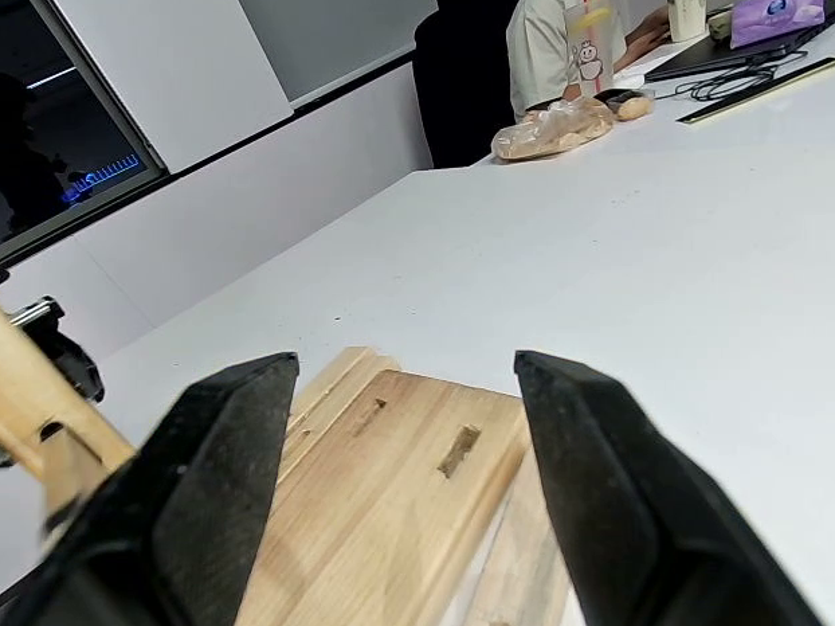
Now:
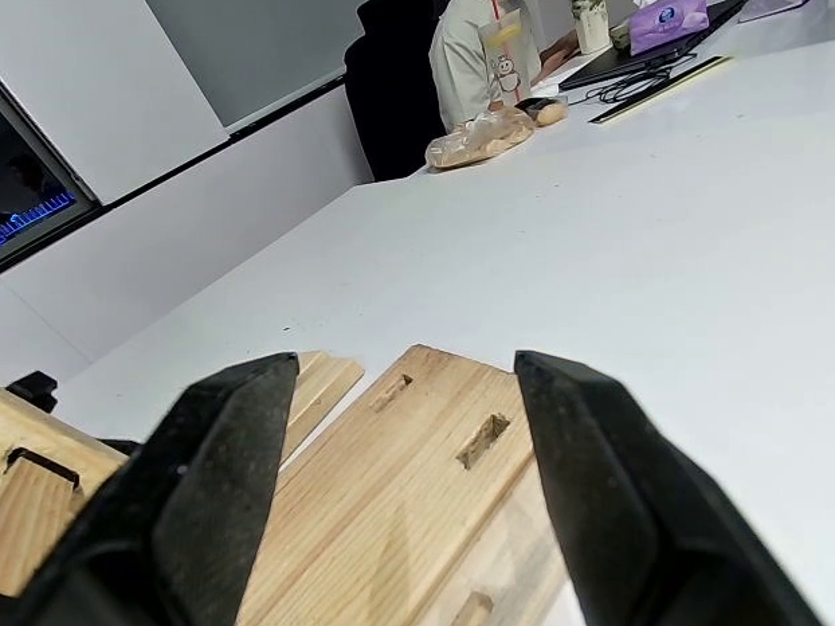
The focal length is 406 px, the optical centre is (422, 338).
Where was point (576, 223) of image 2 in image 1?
[657, 238]
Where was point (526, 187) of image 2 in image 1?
[601, 190]
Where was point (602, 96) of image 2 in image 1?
[694, 92]
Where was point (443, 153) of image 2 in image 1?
[511, 144]
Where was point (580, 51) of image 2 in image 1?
[670, 37]
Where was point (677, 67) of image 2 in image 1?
[783, 66]
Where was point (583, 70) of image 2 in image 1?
[673, 60]
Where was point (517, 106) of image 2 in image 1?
[597, 97]
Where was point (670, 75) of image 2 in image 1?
[775, 75]
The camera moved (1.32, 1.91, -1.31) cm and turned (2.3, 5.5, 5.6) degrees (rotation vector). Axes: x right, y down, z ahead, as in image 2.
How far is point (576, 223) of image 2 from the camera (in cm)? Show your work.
Match in image 1: (657, 238)
Lens distortion: small
Corrected for the turn = (657, 238) rotated by (-2.3, -5.5, -5.6) degrees = (596, 240)
Disparity in x = 596 - 576 = 20 px
Pixels from centre = 596 - 422 = 174 px
Depth = (focal length · move right - pixels from centre · move ahead) / disparity = (406 · 1.32 - 174 · (-1.31)) / 20 = (535.92 - (-227.94)) / 20 = 763.86 / 20 = 38.2 cm
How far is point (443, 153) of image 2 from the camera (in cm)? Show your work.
Match in image 1: (511, 144)
Lens distortion: small
Corrected for the turn = (511, 144) rotated by (-2.3, -5.5, -5.6) degrees = (452, 161)
Disparity in x = 452 - 443 = 9 px, too small to triangulate
Depth ≈ 70.0 cm
